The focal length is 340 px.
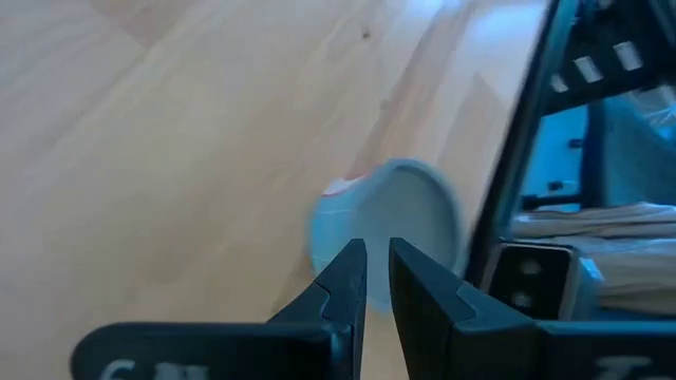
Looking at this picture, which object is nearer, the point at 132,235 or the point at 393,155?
the point at 132,235

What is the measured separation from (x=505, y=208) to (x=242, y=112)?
178mm

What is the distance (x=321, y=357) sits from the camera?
0.036 meters

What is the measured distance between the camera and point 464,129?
0.741 feet

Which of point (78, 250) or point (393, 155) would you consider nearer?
point (78, 250)

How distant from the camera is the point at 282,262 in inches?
5.80

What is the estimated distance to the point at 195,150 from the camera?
13.3 cm

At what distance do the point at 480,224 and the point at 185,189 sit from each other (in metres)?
0.177

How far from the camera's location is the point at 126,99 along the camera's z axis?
122mm

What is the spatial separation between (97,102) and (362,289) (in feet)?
0.366

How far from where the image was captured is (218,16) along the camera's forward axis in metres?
0.144

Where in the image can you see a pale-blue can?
[386, 215]

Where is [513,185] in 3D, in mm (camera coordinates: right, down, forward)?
(121, -6, 237)

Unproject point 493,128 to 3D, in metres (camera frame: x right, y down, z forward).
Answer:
(0.110, -0.047, 0.246)

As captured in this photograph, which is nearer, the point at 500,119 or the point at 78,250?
the point at 78,250

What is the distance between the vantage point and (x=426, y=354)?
2.68 inches

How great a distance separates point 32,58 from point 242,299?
0.108m

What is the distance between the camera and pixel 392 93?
0.194 meters
